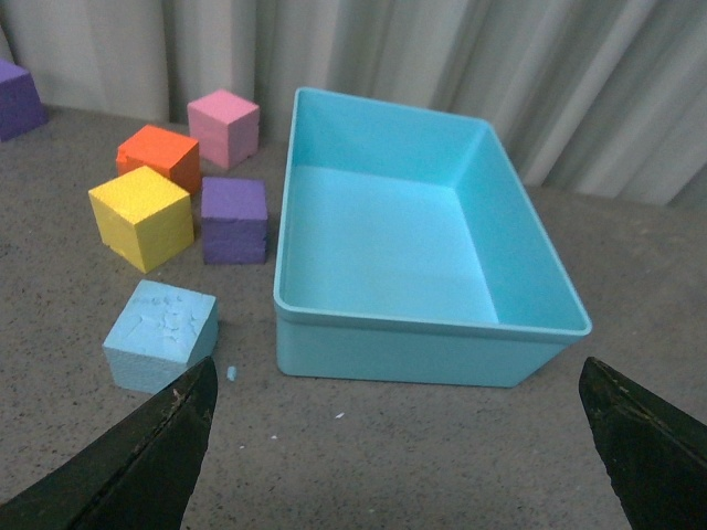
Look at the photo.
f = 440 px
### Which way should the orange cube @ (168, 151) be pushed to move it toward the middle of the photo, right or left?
right

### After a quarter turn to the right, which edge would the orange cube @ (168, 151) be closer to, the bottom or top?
top

